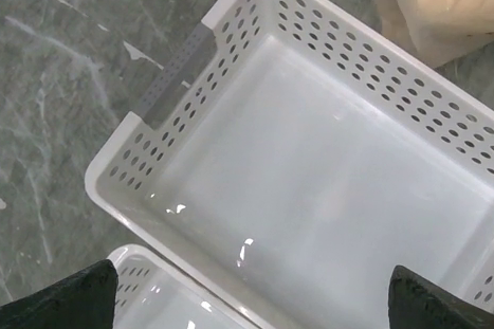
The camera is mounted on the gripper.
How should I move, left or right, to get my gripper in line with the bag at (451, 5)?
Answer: Right, that's it.
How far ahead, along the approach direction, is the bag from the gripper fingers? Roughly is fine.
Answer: It's 203 millimetres.
